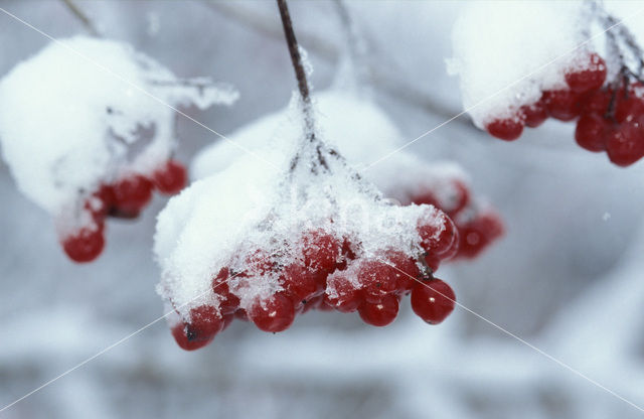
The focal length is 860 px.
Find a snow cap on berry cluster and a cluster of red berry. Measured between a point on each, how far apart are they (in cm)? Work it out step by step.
Snow cap on berry cluster: pixel (275, 219), depth ≈ 18.0 cm
Cluster of red berry: pixel (329, 284), depth ≈ 17.6 cm
Offset across the image ≈ 1.7 cm
Depth offset = 18.0 - 17.6 = 0.4 cm
Distance = sqrt(offset across the image^2 + depth offset^2) = sqrt(1.7^2 + 0.4^2) = 1.7 cm
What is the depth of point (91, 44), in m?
0.231
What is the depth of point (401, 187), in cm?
23.6
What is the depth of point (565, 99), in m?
0.191
